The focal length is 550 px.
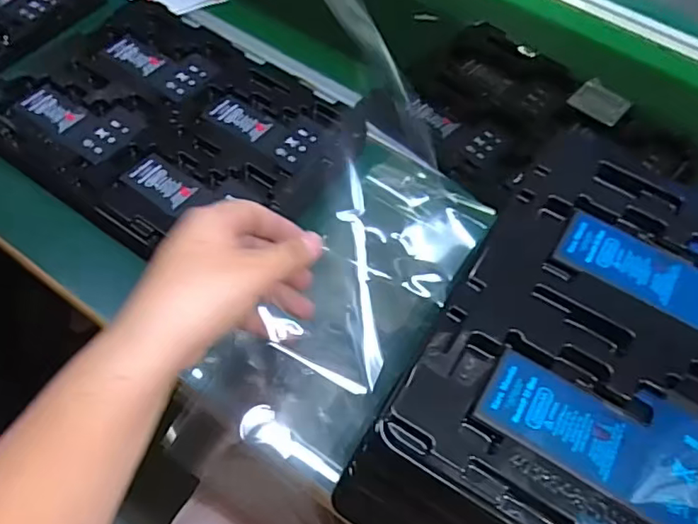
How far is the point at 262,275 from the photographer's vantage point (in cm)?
29.4

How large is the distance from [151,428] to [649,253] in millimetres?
269

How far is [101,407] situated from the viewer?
23.7 centimetres

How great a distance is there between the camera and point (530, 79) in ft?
2.06

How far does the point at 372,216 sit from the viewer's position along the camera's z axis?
473 mm

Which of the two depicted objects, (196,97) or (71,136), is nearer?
(71,136)

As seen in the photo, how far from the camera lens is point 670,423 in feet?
0.80

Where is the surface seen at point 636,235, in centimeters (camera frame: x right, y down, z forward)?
(14.5, -1.2, 30.4)

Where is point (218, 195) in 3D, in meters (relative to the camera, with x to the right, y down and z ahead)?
(-0.106, -0.053, 0.442)

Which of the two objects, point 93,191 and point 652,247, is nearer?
point 652,247

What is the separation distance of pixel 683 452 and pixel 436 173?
32.1 cm

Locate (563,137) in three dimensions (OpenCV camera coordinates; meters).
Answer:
(0.203, -0.117, 0.574)

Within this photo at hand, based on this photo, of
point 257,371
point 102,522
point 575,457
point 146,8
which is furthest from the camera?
point 146,8

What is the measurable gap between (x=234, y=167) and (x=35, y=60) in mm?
226

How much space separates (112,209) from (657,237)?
0.36 meters

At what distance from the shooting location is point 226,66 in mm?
523

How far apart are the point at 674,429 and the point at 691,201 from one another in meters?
0.13

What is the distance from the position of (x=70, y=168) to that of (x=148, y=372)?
25.4cm

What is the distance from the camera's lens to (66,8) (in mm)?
575

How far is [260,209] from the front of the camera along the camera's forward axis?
33.3 centimetres

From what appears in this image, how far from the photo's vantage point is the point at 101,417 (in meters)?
0.24

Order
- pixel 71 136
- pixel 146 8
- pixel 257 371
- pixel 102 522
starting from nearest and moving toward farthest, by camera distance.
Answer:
pixel 102 522 < pixel 257 371 < pixel 71 136 < pixel 146 8

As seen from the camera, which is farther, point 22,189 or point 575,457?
point 22,189
